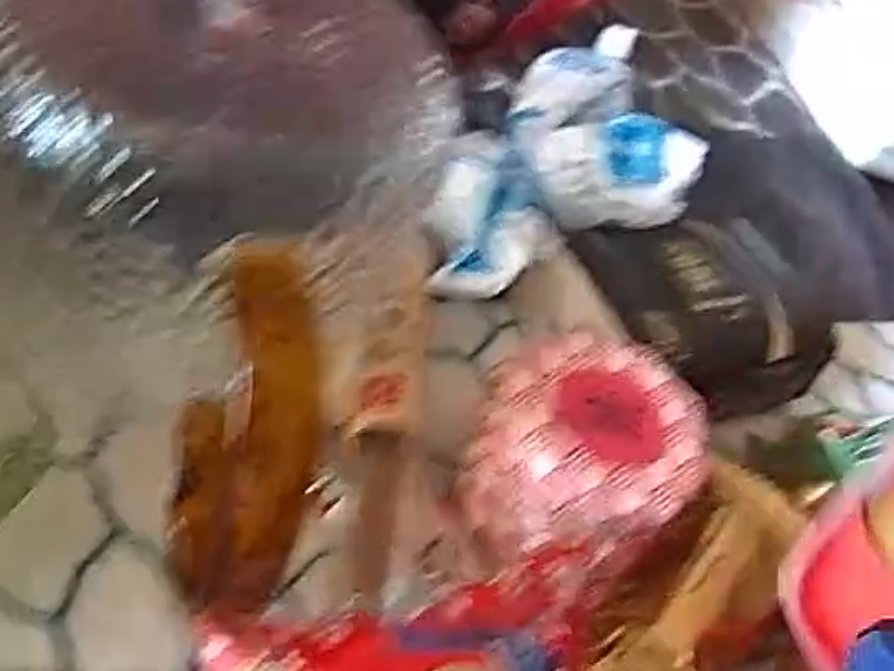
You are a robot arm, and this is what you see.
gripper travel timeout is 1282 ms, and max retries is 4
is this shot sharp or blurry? it's quite blurry, with streaks that look like motion blur.
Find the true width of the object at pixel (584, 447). approx. 2.1 in
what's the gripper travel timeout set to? 1282 ms
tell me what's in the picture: a blurry jumble of colourful items and wrappers, including a round pink thing and a white and blue one, on a pale surface with a cracked-looking pattern of dark lines.
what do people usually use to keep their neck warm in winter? a scarf
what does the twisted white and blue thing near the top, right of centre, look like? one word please wrapper
